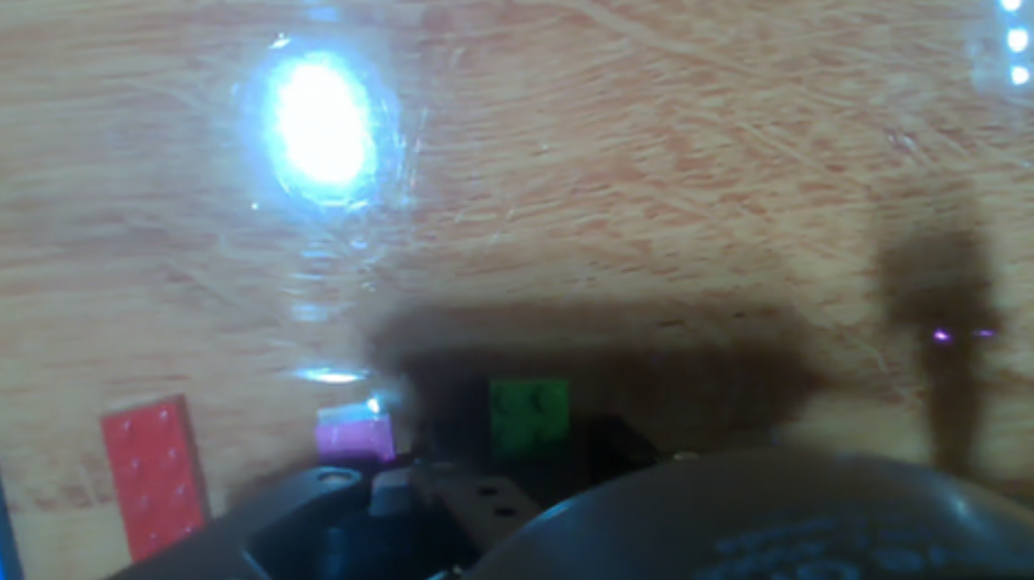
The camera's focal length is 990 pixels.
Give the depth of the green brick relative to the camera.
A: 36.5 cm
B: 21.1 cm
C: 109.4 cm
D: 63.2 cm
B
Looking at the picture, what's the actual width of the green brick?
1.6 cm
